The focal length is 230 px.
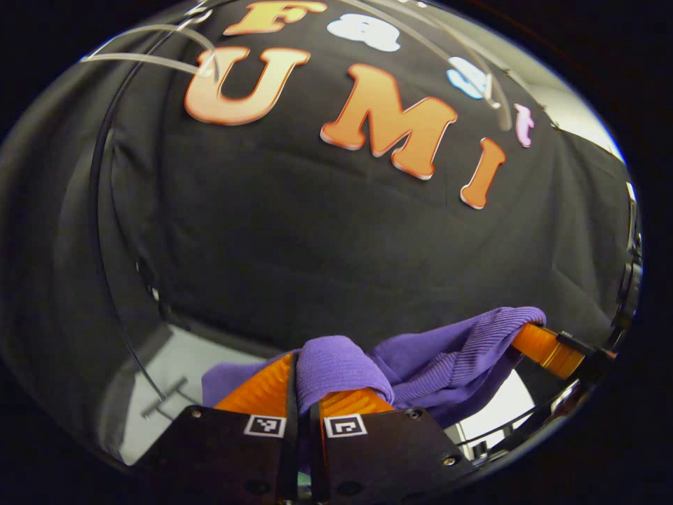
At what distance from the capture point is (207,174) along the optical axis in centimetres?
50.2

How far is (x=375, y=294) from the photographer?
77.1cm

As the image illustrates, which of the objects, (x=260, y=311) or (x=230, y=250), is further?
(x=260, y=311)

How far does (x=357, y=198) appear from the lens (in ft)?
1.870

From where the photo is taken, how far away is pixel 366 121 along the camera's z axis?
45.1 centimetres

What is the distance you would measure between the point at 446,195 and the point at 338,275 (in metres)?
0.442

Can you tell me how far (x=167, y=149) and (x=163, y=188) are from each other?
144mm

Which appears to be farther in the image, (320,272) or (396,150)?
(320,272)

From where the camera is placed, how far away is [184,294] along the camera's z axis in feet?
2.455

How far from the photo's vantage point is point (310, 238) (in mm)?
624

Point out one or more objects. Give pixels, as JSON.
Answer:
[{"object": "purple garment", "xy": [455, 350]}]

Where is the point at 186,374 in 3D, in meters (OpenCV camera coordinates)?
(-0.618, 0.600, 0.664)

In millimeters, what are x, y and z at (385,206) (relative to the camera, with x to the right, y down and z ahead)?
(137, -141, 593)

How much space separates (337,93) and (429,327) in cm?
96.9

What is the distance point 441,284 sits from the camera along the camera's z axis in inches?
29.01

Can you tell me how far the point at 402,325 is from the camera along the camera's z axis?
862mm

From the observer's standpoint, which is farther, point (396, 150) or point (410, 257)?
point (410, 257)

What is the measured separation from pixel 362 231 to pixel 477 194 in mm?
399
